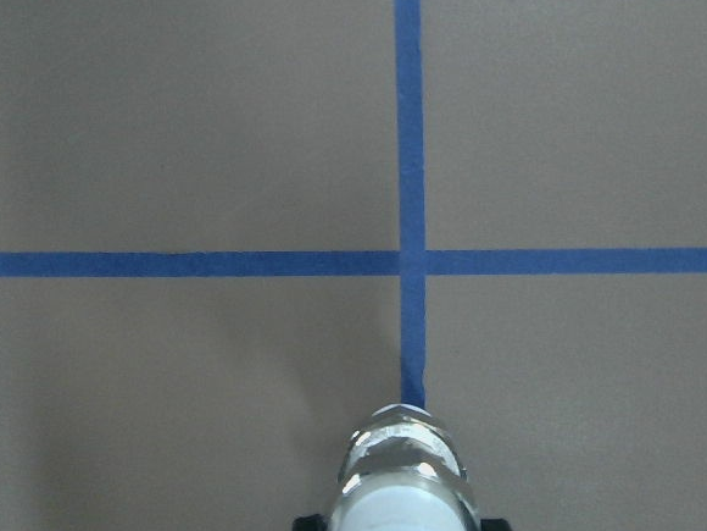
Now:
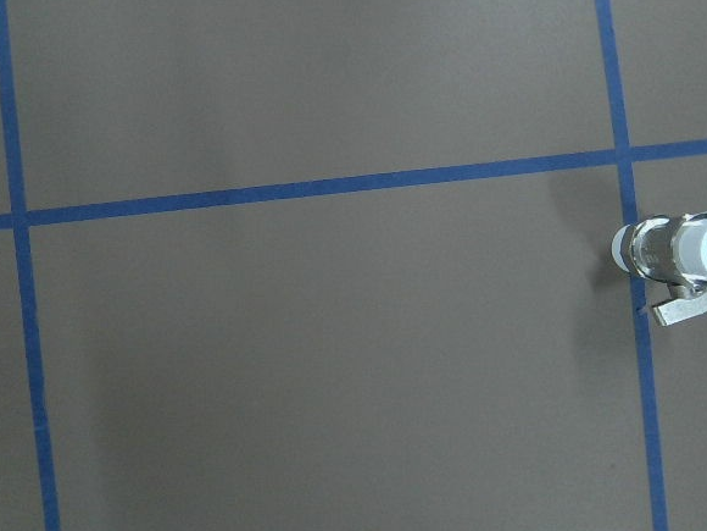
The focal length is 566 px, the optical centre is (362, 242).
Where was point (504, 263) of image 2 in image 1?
[200, 416]
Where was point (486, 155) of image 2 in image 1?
[186, 240]
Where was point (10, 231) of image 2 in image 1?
out of view
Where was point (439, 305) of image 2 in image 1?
[93, 470]
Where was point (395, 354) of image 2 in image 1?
out of view
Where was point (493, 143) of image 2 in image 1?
[198, 220]
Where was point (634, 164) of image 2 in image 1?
[430, 278]
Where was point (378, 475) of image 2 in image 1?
out of view
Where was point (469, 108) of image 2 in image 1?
[164, 158]
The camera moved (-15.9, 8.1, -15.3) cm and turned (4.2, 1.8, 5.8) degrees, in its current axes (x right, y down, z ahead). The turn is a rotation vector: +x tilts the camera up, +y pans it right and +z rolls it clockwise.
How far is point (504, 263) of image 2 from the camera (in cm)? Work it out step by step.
Match in image 1: (200, 416)
Lens distortion: small
With the camera's turn undone = (200, 416) rotated by (-4.2, -1.8, -5.8) degrees = (197, 482)
Disparity in x = 197 − 504 = -307 px
Pixels from centre = 197 − 362 = -165 px
Depth = (focal length × move right − pixels from centre × move ahead) / disparity = (566 × (-15.9) − (-165) × (-15.3)) / (-307) = (-8999.4 − 2524.5) / (-307) = -11523.9 / (-307) = 37.5 cm
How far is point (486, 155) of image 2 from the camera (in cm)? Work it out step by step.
Match in image 1: (186, 240)
Lens distortion: small
With the camera's turn undone = (186, 240) rotated by (-4.2, -1.8, -5.8) degrees = (168, 301)
Disparity in x = 168 − 486 = -318 px
Pixels from centre = 168 − 362 = -194 px
Depth = (focal length × move right − pixels from centre × move ahead) / disparity = (566 × (-15.9) − (-194) × (-15.3)) / (-318) = (-8999.4 − 2968.2) / (-318) = -11967.6 / (-318) = 37.6 cm
